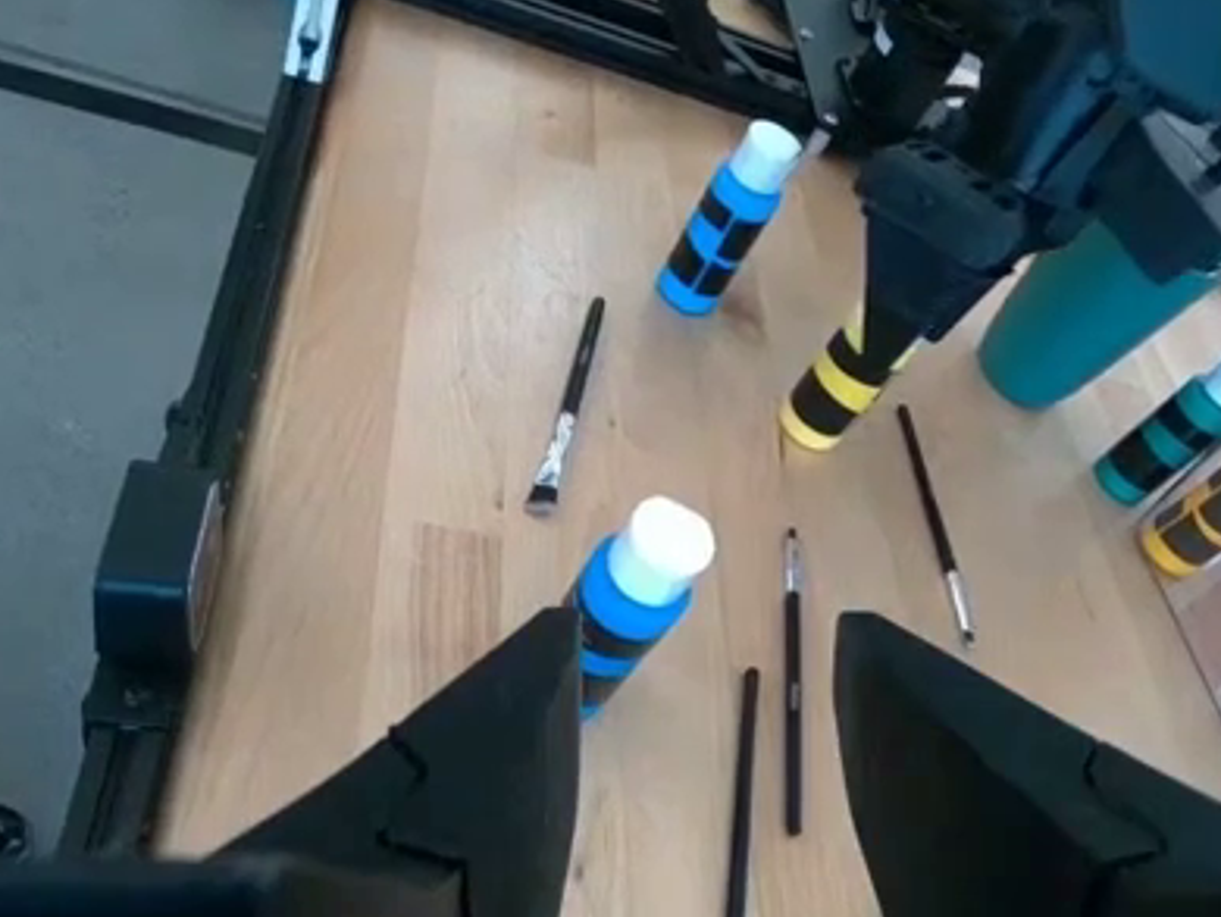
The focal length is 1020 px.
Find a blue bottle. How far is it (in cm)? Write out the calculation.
Location: (743, 195)
Endpoints: (673, 307), (784, 129)
Size in pixels = √((784 − 673)² + (307 − 129)²) = 210 px
Real size ≈ 10.3 cm
Depth = focal length × real size / size in pixels = 1020 × 10.3 / 210 = 50.0 cm
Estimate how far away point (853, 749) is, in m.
0.099
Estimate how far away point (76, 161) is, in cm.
149.7
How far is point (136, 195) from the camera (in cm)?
150.3
